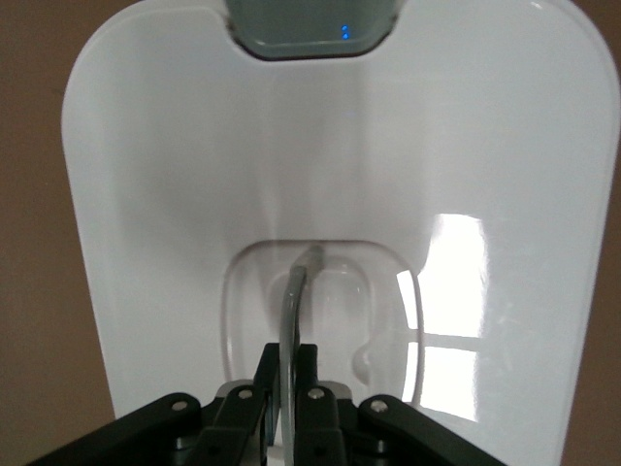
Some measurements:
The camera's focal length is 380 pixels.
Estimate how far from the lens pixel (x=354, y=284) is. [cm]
Around 25 centimeters.
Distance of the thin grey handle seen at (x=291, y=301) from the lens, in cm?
Around 18 centimeters.
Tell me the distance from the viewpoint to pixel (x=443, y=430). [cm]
Around 10 centimeters.
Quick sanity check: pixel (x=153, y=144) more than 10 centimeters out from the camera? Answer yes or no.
Yes.
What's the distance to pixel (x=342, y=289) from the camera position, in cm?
Around 25 centimeters.
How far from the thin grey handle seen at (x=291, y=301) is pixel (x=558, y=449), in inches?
Around 11 inches.
